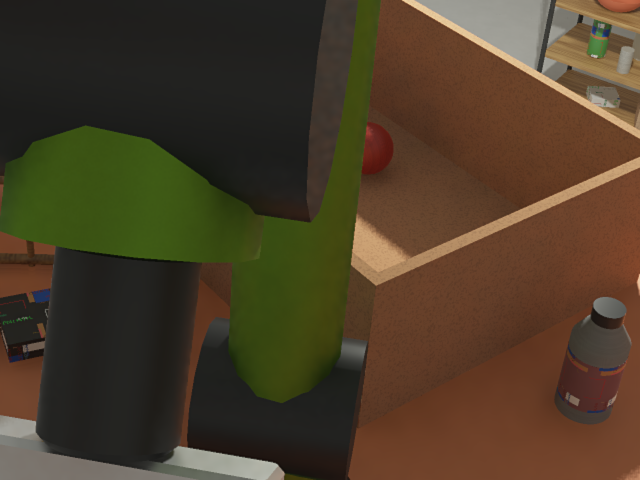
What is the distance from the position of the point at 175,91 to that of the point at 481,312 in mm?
828

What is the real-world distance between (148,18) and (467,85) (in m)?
1.11

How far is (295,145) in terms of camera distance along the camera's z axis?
1.097 ft

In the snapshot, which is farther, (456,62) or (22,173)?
(456,62)

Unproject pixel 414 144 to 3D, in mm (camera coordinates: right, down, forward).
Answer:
(120, -121, 1501)

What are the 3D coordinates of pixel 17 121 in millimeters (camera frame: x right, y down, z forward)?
(-88, -35, 347)

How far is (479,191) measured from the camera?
1.43 meters

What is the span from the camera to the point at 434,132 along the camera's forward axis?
148.3 centimetres

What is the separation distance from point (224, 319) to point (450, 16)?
3.11 metres

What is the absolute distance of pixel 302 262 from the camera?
78.8 cm

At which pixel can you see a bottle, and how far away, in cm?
[594,364], 108.0 cm

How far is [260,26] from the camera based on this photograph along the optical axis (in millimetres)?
324

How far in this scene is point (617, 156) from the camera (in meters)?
1.25

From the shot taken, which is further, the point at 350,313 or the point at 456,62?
the point at 456,62

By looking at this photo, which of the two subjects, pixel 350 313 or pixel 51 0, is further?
pixel 350 313

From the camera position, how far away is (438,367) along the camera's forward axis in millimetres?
1132

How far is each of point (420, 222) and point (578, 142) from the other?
200 millimetres

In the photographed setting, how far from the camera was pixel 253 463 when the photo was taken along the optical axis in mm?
391
